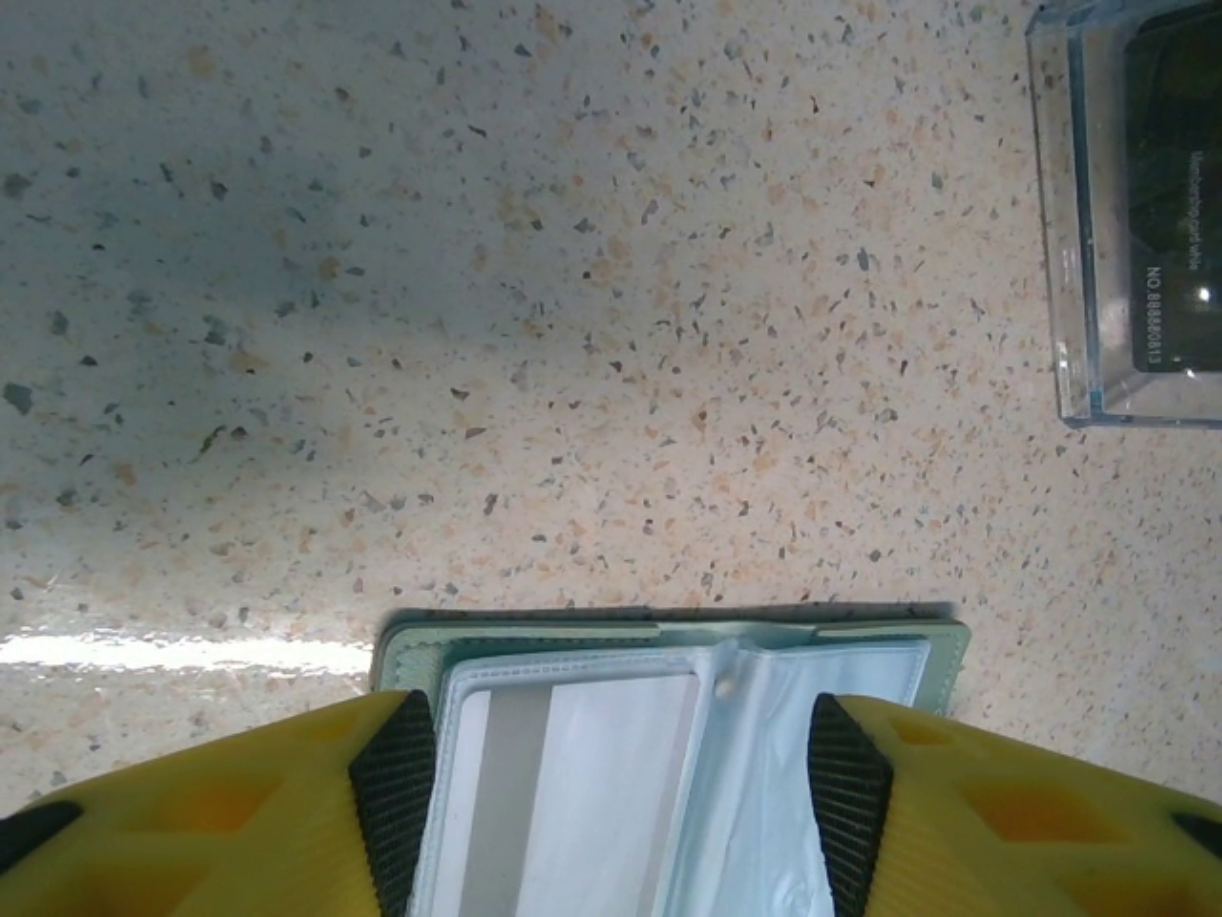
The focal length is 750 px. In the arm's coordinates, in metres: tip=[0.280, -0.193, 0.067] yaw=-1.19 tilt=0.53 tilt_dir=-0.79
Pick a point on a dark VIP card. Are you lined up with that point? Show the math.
Dark VIP card: pixel (1173, 56)
Where the gripper would land: (480, 565)
Gap right in the image: about 0.157 m
Gap up in the image: about 0.099 m
Image right, in the arm's axes = (cos(yaw), sin(yaw)) = (cos(-1.19), sin(-1.19)) = (0.372, -0.928)
Image up, in the arm's axes = (-sin(yaw), cos(yaw)) = (0.928, 0.372)
Move = gap right * image right + gap up * image up = 0.157 * (0.372, -0.928) + 0.099 * (0.928, 0.372) = (0.150, -0.109) m
Goal = tip + move = (0.280, -0.193) + (0.150, -0.109) = (0.430, -0.302) m
Length of the move = sqrt(0.150^2 + (-0.109)^2) = 0.185 m
Lined up (within 0.02 m)? 0.185 >= 0.02, so no
